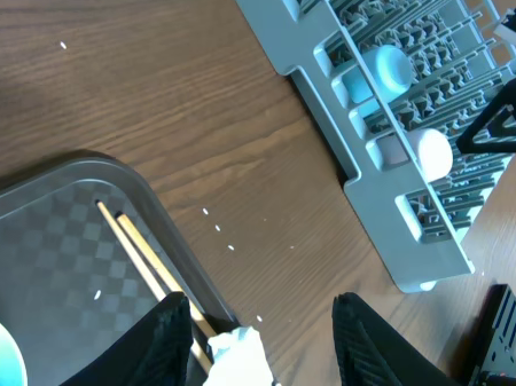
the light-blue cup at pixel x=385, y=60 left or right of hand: right
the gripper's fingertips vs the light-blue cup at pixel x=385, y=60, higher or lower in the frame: lower
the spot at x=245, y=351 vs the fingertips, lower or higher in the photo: lower
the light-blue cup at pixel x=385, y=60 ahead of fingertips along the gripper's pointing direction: 13.7in
